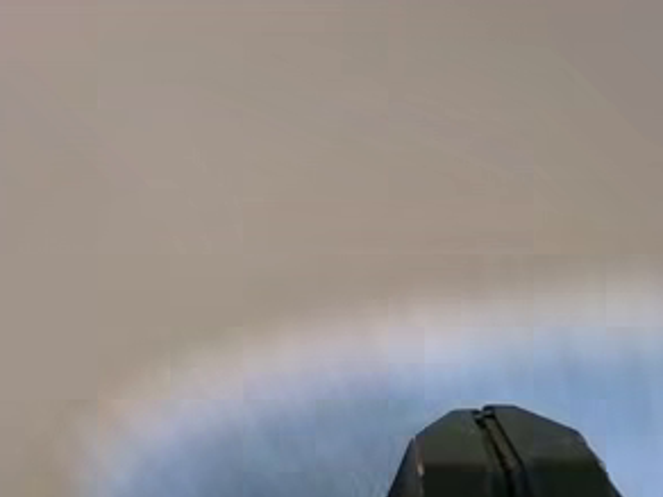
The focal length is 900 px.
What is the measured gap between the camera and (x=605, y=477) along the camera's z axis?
7.1 cm

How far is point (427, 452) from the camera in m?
0.076

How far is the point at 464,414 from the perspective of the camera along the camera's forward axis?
87 millimetres

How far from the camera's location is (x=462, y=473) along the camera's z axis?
72 millimetres
